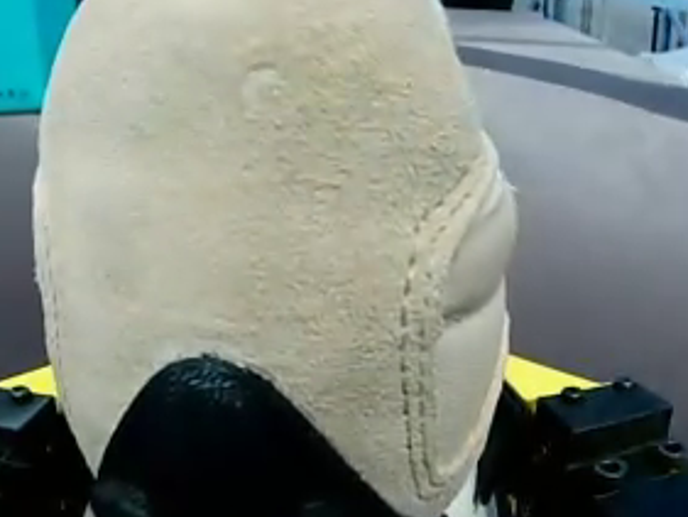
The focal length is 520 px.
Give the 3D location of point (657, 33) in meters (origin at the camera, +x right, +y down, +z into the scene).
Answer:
(2.099, -1.343, 2.705)

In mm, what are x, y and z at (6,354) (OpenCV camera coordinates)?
(-115, 39, 151)

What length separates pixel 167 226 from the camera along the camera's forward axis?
59 millimetres

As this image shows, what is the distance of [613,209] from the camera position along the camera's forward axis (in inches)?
9.50

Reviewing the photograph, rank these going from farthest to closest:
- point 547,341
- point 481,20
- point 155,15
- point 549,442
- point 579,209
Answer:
point 481,20 → point 579,209 → point 547,341 → point 549,442 → point 155,15

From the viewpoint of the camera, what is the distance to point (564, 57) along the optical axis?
54.7 cm

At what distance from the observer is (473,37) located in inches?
25.12

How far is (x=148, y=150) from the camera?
2.29 inches

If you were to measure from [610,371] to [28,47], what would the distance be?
0.447 m

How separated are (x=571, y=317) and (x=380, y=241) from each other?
0.464 ft

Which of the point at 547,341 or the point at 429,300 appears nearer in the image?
the point at 429,300

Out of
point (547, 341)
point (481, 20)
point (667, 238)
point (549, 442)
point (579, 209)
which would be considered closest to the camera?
point (549, 442)

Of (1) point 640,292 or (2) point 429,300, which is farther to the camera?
(1) point 640,292

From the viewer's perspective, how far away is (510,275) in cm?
19.9

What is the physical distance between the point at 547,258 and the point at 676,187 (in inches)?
5.06

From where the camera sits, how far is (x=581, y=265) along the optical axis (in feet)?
0.662

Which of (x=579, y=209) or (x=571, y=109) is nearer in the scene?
(x=579, y=209)

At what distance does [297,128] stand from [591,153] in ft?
0.980

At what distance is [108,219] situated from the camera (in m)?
0.060

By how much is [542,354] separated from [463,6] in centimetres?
135.5

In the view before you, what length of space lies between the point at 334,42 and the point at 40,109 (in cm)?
42.0

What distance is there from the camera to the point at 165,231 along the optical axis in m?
0.059

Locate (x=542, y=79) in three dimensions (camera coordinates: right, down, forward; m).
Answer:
(0.195, -0.164, 0.454)
